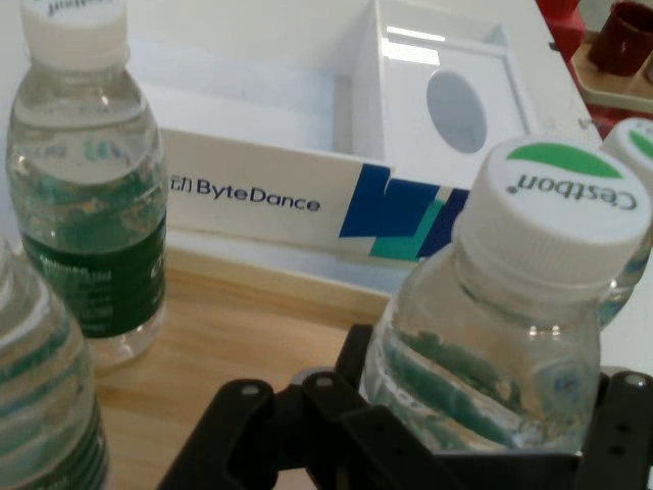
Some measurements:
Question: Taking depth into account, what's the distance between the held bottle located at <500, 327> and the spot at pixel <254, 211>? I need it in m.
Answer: 0.262

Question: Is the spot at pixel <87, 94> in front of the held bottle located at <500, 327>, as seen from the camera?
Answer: no

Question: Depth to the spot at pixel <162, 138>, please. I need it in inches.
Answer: 13.4

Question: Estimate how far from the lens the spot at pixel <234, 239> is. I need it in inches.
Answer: 15.9

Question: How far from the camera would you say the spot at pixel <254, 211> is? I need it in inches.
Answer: 15.1

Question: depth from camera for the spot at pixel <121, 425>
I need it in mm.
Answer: 306

